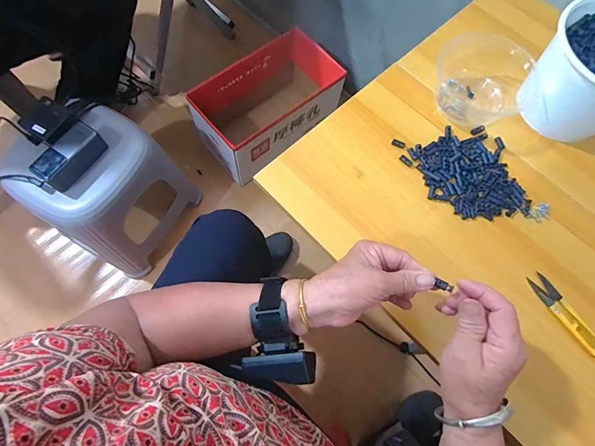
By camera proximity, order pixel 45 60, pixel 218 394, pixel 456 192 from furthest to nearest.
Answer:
1. pixel 45 60
2. pixel 456 192
3. pixel 218 394

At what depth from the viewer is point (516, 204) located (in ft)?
1.444

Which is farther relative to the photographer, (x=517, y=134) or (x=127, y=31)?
(x=127, y=31)

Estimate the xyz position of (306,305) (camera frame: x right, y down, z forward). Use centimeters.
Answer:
(0.8, 7.5, 30.2)

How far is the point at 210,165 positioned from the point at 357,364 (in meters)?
0.680

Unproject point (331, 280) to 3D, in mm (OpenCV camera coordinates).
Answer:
(30, 51, 302)

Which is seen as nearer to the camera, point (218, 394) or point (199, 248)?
point (218, 394)

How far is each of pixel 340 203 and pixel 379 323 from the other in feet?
1.705

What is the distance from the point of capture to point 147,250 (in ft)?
2.613

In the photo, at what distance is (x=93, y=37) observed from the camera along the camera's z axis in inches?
28.91

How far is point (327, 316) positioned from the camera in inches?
12.11

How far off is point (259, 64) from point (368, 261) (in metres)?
0.784

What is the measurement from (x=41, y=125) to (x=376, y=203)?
0.605 metres

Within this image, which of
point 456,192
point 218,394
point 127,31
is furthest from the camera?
point 127,31

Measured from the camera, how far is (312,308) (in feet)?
0.990

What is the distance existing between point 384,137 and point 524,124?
203mm

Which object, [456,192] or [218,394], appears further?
[456,192]

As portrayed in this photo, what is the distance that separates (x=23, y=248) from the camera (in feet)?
2.736

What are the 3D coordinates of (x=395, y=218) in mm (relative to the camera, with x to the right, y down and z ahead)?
(125, -6, 433)

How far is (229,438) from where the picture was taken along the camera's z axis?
0.227 meters

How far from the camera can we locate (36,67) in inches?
37.55

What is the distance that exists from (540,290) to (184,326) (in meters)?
0.403

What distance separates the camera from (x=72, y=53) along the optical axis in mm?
726
